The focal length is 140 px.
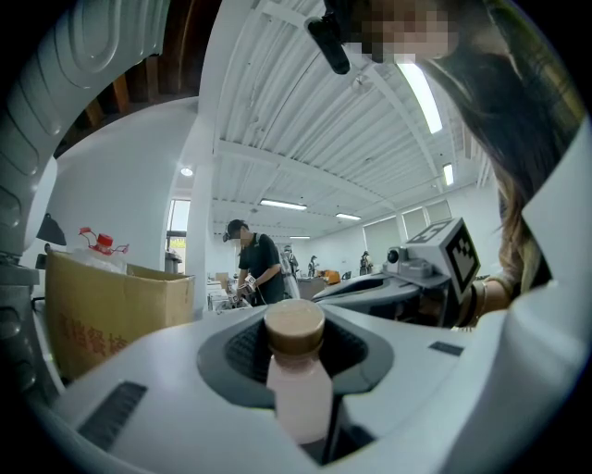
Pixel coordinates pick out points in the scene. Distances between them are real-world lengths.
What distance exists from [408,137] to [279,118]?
203.3 centimetres

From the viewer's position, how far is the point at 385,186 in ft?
10.316

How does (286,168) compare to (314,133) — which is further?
(286,168)

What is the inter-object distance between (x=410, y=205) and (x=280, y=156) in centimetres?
477.9

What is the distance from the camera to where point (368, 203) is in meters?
4.083

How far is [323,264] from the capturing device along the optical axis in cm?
570.0

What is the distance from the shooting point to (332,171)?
8.524 feet

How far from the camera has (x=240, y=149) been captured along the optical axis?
1.721 metres

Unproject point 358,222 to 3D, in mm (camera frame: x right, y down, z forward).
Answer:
(2497, -625, 5222)

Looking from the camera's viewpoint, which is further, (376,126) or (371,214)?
(371,214)

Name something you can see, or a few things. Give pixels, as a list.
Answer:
- cardboard box [111,309]
- bottle [299,375]

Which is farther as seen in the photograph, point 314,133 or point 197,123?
point 314,133

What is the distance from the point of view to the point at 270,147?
1.901 metres

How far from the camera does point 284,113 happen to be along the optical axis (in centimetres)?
136.2

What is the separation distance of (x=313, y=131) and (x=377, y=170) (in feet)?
5.718

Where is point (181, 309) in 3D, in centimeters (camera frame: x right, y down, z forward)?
(-45.1, 28.4, 42.9)

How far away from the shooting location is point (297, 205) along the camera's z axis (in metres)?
3.286

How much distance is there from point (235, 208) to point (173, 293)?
3468 millimetres
